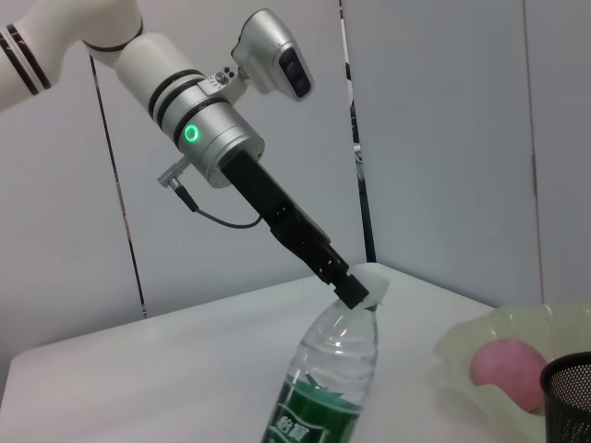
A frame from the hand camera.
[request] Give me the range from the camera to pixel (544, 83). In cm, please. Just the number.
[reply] 59.3
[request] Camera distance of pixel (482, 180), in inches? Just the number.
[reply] 28.0
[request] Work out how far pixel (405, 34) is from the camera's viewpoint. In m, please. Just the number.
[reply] 0.798
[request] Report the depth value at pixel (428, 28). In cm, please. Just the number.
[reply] 74.9
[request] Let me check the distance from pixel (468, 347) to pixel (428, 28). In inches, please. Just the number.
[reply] 17.1
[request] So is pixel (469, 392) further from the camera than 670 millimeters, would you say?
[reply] no
